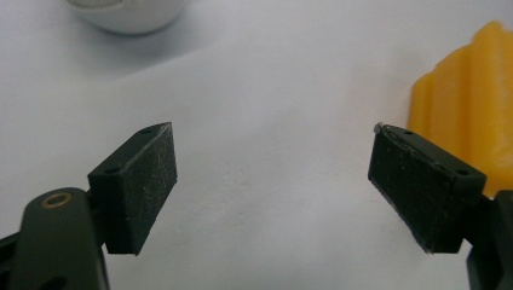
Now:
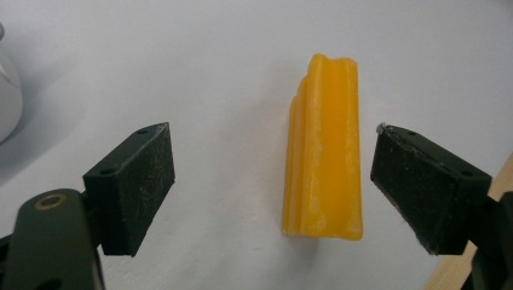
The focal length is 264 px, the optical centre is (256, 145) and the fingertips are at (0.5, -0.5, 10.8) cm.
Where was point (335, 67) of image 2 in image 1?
[509, 36]
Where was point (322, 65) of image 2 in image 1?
[499, 31]
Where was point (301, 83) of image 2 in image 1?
[453, 55]
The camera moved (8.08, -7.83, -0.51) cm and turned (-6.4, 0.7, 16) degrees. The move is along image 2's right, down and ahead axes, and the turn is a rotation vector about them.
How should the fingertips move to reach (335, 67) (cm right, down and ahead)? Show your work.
Match in image 1: (509, 36)
Lens distortion: small
Corrected for the turn = (509, 36) rotated by (6.4, -0.7, -16) degrees = (474, -69)
Shift in x = 474 - 335 = 139 px
Pixels from centre = 474 - 256 = 218 px
Depth = (focal length * move right - pixels from centre * move ahead) / shift = (264 * 8.08 - 218 * (-0.51)) / 139 = (2133.12 - (-111.18)) / 139 = 2244.3 / 139 = 16.1 cm
Right of the camera = (x - centre x) * depth / focal length = (335 - 256) * 16.1 / 264 = 4.8 cm
Down from the camera = (y - centre y) * depth / focal length = (67 - 145) * 16.1 / 264 = -4.8 cm
From the fingertips = (right, down, depth) - fingertips = (4.8, -4.8, 16.1) - (0.5, -0.5, 10.8) = (4.3, -4.3, 5.3) cm
Is that point where the fingertips would close? no
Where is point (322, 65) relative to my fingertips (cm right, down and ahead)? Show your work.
Match in image 1: (499, 31)
Lens distortion: small
Corrected for the turn = (499, 31) rotated by (6.4, -0.7, -16) degrees = (463, -72)
Shift in x = 463 - 322 = 141 px
Pixels from centre = 463 - 256 = 207 px
Depth = (focal length * move right - pixels from centre * move ahead) / shift = (264 * 8.08 - 207 * (-0.51)) / 141 = (2133.12 - (-105.57)) / 141 = 2238.69 / 141 = 15.9 cm
Right of the camera = (x - centre x) * depth / focal length = (322 - 256) * 15.9 / 264 = 4.0 cm
Down from the camera = (y - centre y) * depth / focal length = (65 - 145) * 15.9 / 264 = -4.8 cm
From the fingertips = (right, down, depth) - fingertips = (4.0, -4.8, 15.9) - (0.5, -0.5, 10.8) = (3.5, -4.3, 5.1) cm
Is that point where the fingertips would close? no
